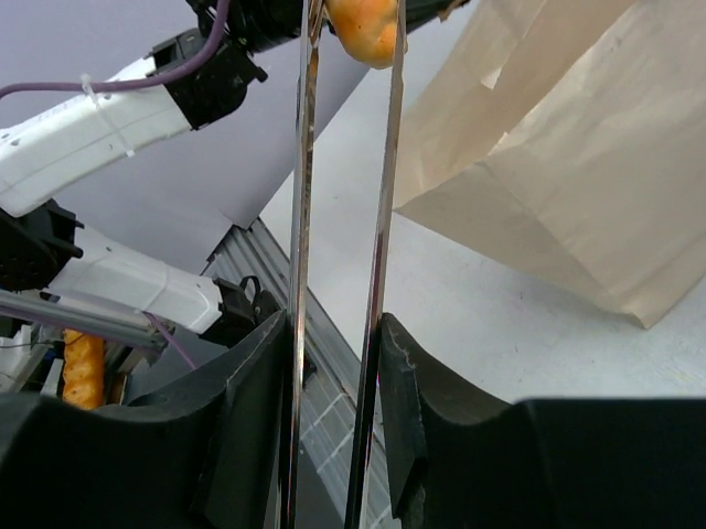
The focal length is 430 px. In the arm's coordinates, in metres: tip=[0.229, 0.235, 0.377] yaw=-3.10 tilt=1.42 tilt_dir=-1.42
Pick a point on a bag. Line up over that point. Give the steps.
Bag: at (553, 154)
Where the gripper would land: (578, 435)
Error right in the picture ≈ 0.071 m, ignoring height (the point only appears left of the landing spot because of the viewpoint)
Error up in the picture ≈ 0.097 m
Picture right, in the arm's axes = (cos(yaw), sin(yaw)) = (cos(-3.10), sin(-3.10)) = (-0.999, -0.042)
Picture up, in the arm's axes = (-sin(yaw), cos(yaw)) = (0.042, -0.999)
Move = error right × picture right + error up × picture up = 0.071 × (-0.999, -0.042) + 0.097 × (0.042, -0.999) = (-0.067, -0.100) m
Goal = tip + move = (0.229, 0.235) + (-0.067, -0.100) = (0.162, 0.135) m
Length of the move = √((-0.067)² + (-0.100)²) = 0.120 m
Already lined up (within 0.02 m)? 0.120 ≥ 0.02, so no
